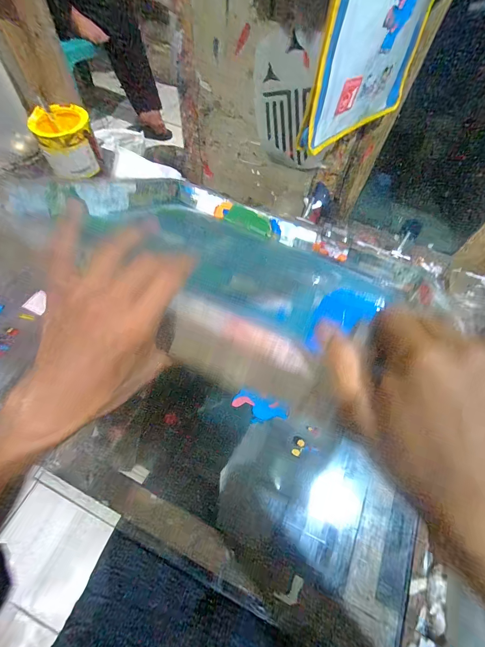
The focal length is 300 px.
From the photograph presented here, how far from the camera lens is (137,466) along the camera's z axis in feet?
1.495

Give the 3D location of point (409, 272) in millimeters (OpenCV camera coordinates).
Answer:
(308, -93, 553)

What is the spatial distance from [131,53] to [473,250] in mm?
2100

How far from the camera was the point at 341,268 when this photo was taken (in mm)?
546

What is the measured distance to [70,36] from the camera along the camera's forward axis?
1.546 m

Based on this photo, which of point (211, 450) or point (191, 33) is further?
point (191, 33)

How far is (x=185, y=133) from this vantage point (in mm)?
716

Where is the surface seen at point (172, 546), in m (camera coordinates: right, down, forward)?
(-0.101, 0.323, 0.434)

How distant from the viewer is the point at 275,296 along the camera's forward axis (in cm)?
38.4

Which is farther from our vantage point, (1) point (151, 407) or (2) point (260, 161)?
(2) point (260, 161)

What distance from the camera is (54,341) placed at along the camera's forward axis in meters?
0.202

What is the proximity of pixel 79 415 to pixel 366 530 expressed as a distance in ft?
1.348

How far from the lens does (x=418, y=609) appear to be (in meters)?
0.380

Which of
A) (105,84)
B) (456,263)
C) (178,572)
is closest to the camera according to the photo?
(178,572)

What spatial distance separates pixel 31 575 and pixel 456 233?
1417mm

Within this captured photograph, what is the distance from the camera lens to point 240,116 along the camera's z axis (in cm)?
62.8

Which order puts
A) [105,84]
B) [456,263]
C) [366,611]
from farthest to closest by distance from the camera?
1. [105,84]
2. [456,263]
3. [366,611]

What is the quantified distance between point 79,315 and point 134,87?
227.9cm

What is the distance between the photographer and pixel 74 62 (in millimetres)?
1628

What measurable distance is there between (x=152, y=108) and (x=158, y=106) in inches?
1.69

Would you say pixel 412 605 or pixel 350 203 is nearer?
pixel 412 605

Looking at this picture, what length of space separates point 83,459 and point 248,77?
0.711m

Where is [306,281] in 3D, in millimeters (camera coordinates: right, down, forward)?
(100, -66, 468)
